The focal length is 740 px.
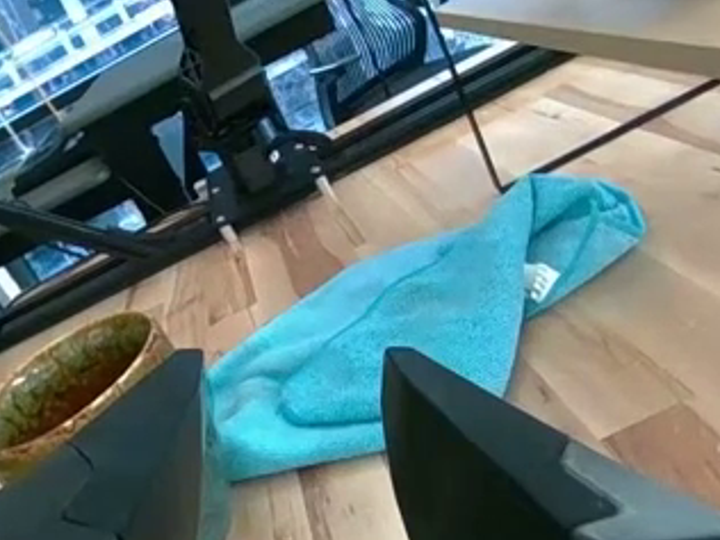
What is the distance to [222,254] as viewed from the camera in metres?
0.734

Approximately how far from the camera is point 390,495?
36.0 centimetres

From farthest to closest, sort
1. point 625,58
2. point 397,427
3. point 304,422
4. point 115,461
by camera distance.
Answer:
1. point 304,422
2. point 625,58
3. point 397,427
4. point 115,461

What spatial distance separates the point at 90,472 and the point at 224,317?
54.9 centimetres

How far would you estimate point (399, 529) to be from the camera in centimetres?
34.0

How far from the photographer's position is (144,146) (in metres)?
1.083

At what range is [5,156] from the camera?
3.420 metres

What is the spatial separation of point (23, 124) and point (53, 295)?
9.751ft

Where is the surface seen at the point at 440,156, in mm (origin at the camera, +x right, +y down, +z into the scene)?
(73, -109, 724)

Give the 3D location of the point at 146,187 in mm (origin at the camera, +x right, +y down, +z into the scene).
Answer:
(-333, -128, 1111)

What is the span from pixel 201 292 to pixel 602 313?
0.374m

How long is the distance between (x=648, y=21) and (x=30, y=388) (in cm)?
33.1

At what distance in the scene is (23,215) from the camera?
2.444ft

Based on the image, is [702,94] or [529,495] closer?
[529,495]

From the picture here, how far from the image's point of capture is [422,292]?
0.459 meters

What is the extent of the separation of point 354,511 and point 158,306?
0.390 meters

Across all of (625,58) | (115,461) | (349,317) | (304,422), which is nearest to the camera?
(115,461)

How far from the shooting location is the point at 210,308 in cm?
63.7

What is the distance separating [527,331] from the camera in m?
0.430

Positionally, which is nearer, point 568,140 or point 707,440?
point 707,440

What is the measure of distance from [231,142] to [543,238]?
0.370 metres

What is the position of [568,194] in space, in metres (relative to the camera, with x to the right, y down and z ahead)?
(0.131, -0.049, 0.504)

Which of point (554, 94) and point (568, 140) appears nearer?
point (568, 140)
